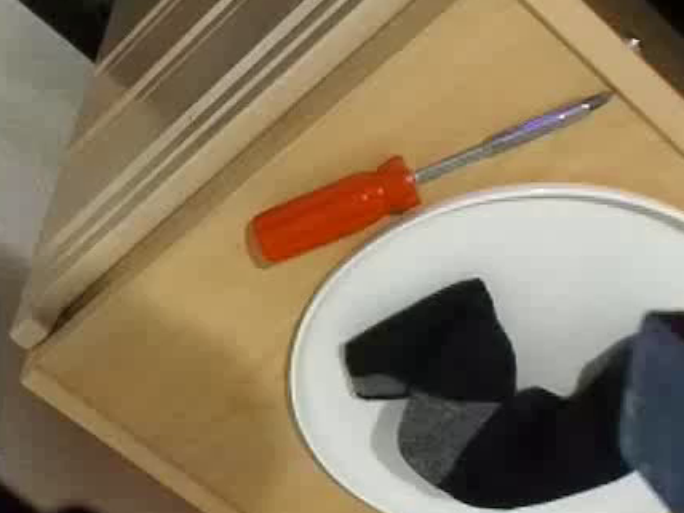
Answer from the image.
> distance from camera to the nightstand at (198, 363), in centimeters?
Estimated at 71.9 cm.
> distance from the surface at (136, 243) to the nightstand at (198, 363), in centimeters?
Roughly 8.6 cm.
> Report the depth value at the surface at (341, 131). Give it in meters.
0.620 m or so.
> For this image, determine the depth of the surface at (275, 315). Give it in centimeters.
The camera is 69.8 cm from the surface at (275, 315).
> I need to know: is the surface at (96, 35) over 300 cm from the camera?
no
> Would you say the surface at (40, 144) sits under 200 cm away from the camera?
yes
